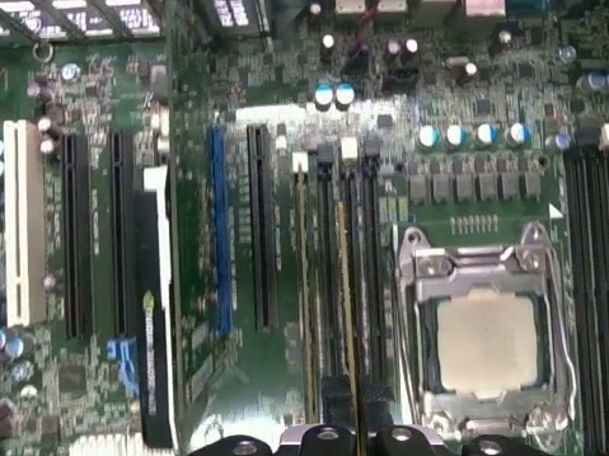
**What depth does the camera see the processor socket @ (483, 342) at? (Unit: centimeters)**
Roughly 21.8 centimeters.

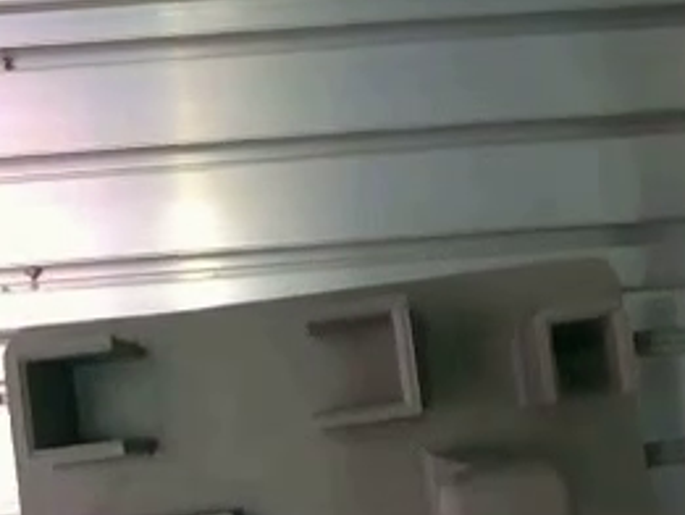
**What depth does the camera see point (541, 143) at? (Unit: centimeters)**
Roughly 37.7 centimeters.

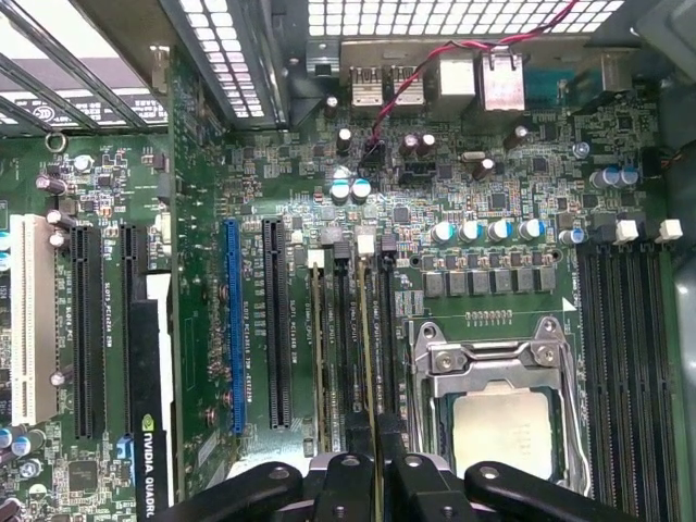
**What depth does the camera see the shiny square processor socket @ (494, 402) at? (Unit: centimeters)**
Roughly 18.8 centimeters.

